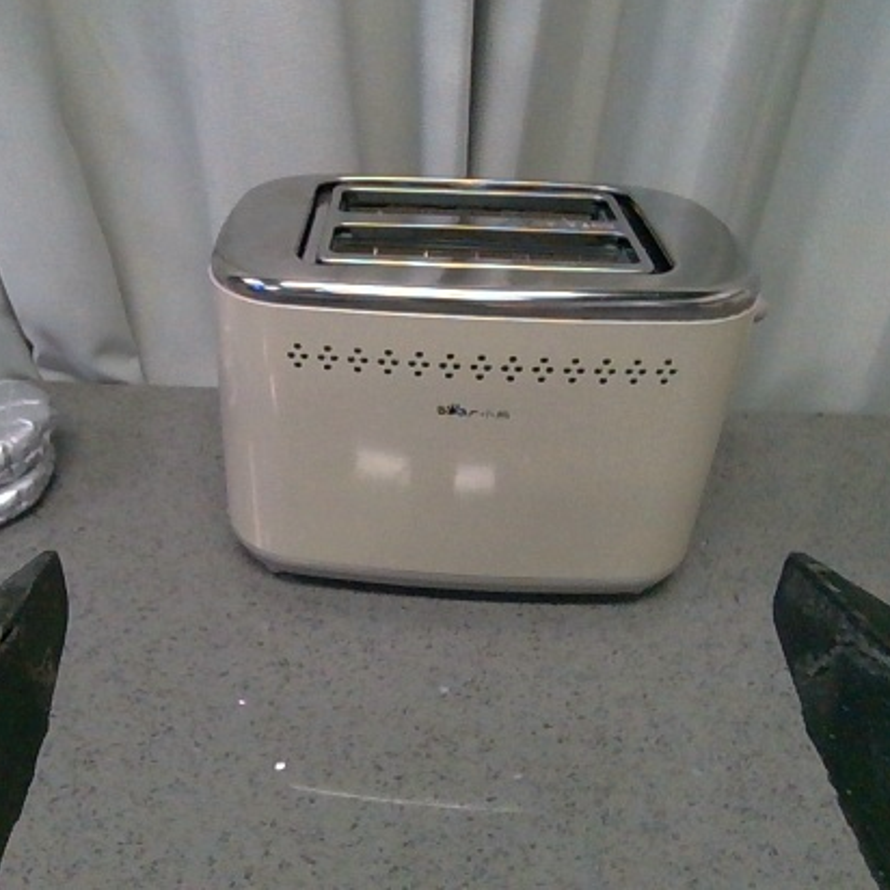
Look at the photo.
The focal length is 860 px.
Hey, how wide's the toaster? Answer: 23.3 cm.
what depth is the toaster at Answer: 38.5 cm.
